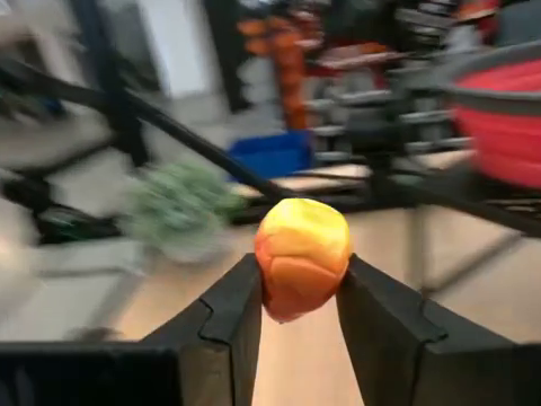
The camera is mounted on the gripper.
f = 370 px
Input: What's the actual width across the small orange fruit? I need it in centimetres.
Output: 2.5
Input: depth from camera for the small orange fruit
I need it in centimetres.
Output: 9.0
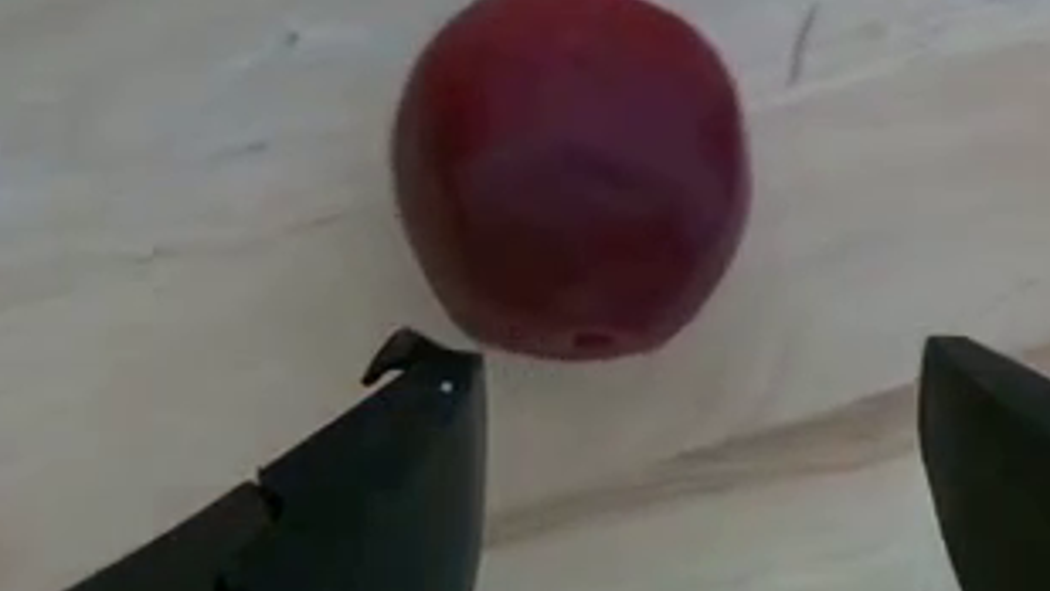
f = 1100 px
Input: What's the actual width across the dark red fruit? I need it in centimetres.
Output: 4.6
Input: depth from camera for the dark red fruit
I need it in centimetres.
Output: 12.6
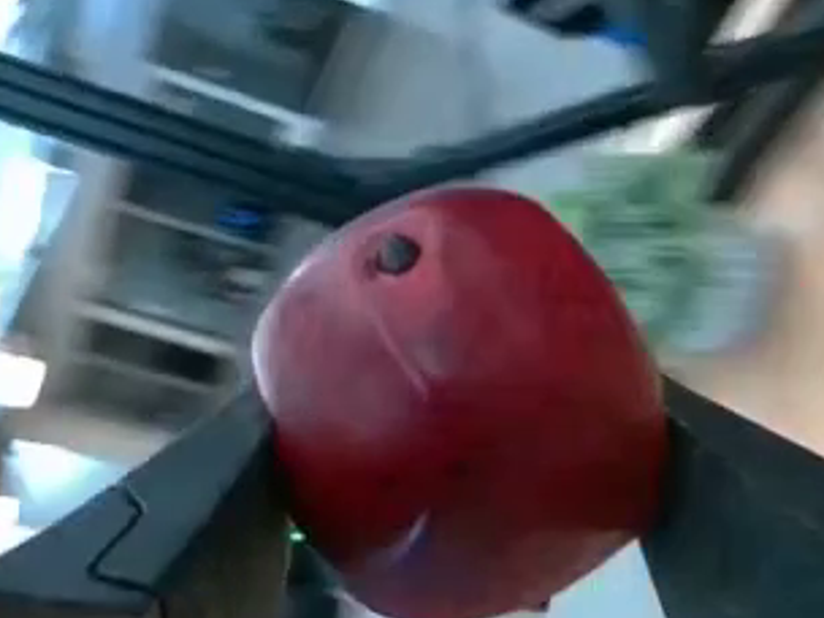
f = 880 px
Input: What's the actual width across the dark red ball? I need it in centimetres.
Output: 3.9
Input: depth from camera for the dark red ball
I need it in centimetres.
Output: 7.8
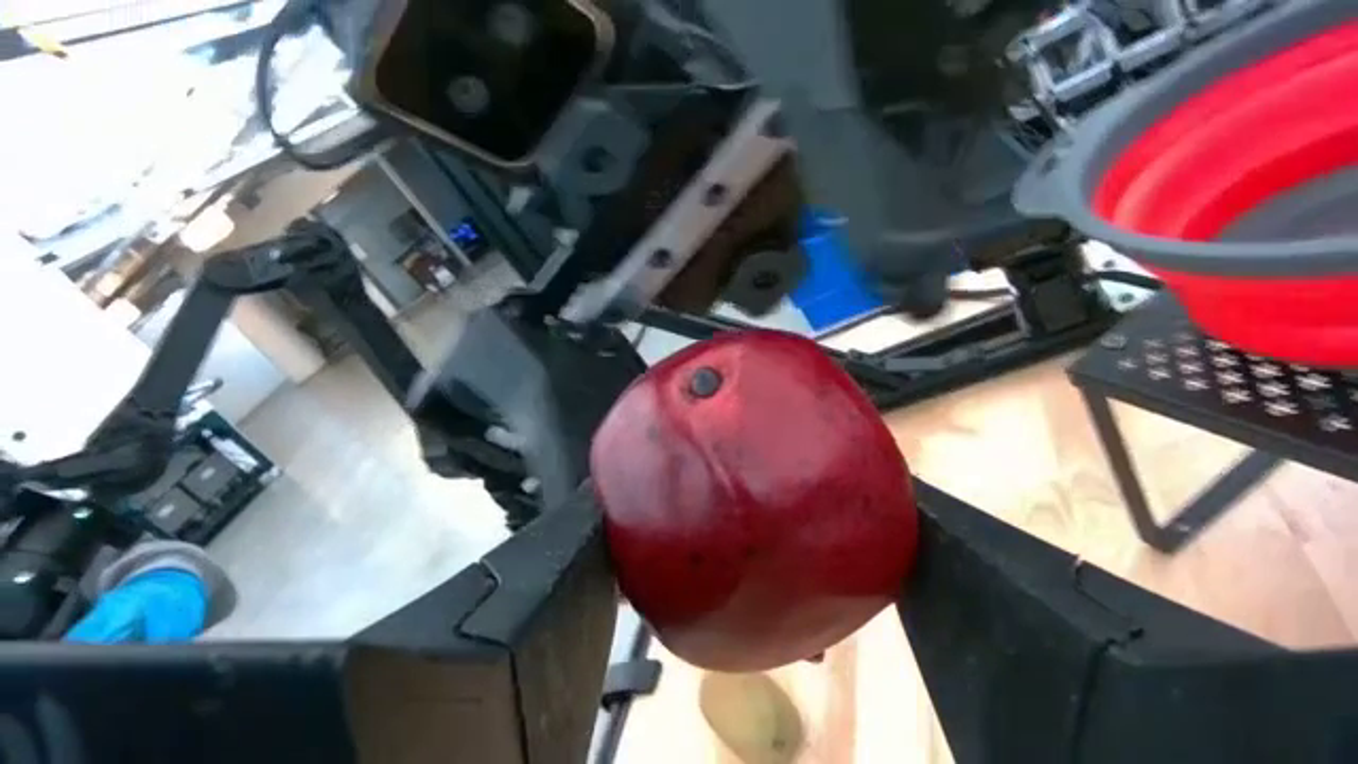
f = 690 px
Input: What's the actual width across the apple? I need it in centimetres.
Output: 4.0
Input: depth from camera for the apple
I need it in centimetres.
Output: 7.9
